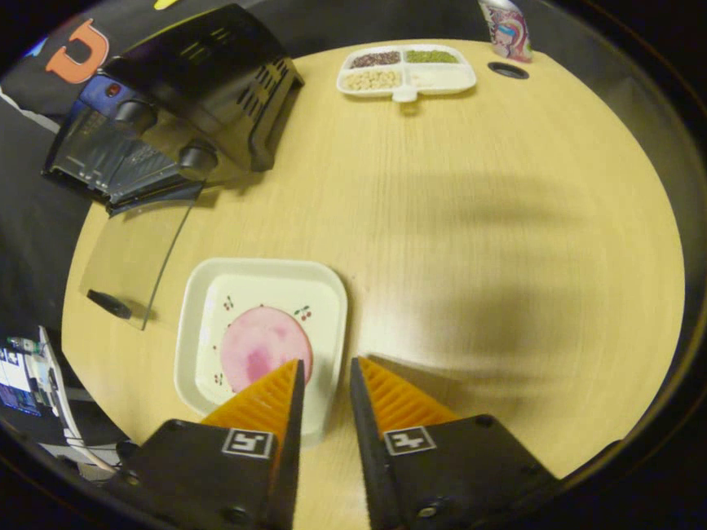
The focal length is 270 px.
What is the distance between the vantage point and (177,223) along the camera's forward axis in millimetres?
255

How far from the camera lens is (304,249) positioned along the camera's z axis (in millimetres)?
201

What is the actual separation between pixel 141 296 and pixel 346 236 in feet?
0.864

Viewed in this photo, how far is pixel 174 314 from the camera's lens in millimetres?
223

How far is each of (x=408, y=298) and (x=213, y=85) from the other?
24.3 centimetres

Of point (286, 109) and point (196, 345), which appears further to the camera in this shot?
point (286, 109)

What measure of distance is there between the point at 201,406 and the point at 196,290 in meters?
0.119

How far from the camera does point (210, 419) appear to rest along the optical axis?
7.3 cm

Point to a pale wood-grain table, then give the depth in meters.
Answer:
(466, 205), 0.177 meters

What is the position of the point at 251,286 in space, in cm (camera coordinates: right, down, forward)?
(-8.2, 2.0, 19.9)

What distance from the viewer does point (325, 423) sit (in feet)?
0.483

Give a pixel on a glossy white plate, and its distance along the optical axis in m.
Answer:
[262, 287], 0.196 m

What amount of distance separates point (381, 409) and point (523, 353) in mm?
109

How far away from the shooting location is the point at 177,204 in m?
0.261

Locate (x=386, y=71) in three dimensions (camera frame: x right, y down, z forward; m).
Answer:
(0.049, -0.252, 0.222)

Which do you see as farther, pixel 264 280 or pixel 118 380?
pixel 118 380

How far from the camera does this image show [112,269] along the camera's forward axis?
28.1 cm

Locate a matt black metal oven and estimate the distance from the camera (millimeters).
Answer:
[205, 75], 131 millimeters

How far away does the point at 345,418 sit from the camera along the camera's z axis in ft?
0.501

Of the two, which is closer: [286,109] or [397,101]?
[397,101]
